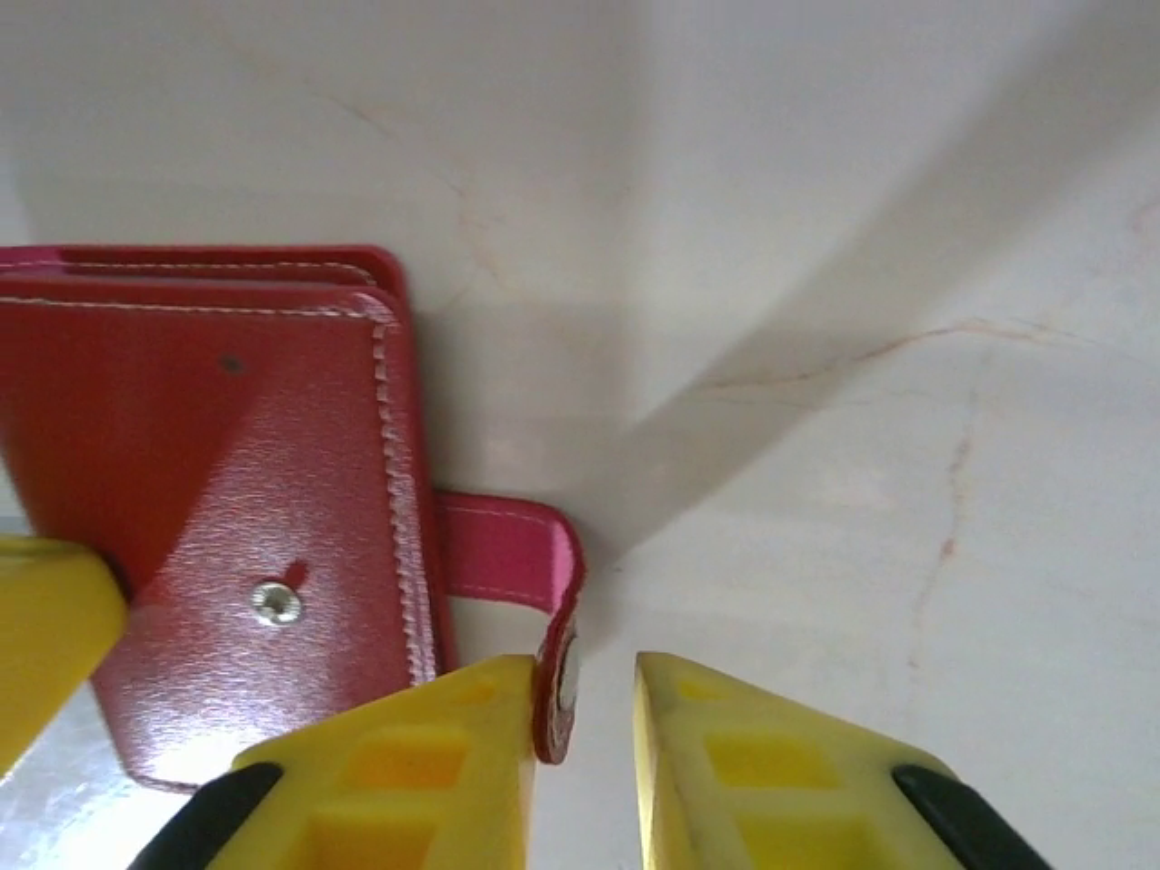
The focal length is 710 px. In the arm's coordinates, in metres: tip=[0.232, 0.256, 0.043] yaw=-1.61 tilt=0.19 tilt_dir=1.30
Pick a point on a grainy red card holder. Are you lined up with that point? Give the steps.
Grainy red card holder: at (211, 425)
Where the gripper would land: (617, 563)
Offset right in the picture ≈ -0.057 m
Offset up in the picture ≈ 0.029 m
Picture right, in the arm's axes = (cos(yaw), sin(yaw)) = (cos(-1.61), sin(-1.61)) = (-0.039, -0.999)
Picture up, in the arm's axes = (-sin(yaw), cos(yaw)) = (0.999, -0.039)
Move = offset right × picture right + offset up × picture up = -0.057 × (-0.039, -0.999) + 0.029 × (0.999, -0.039) = (0.031, 0.056) m
Goal = tip + move = (0.232, 0.256) + (0.031, 0.056) = (0.263, 0.312) m
Distance to move = √(0.031² + 0.056²) = 0.064 m
Lined up (within 0.02 m)? 0.064 ≥ 0.02, so no
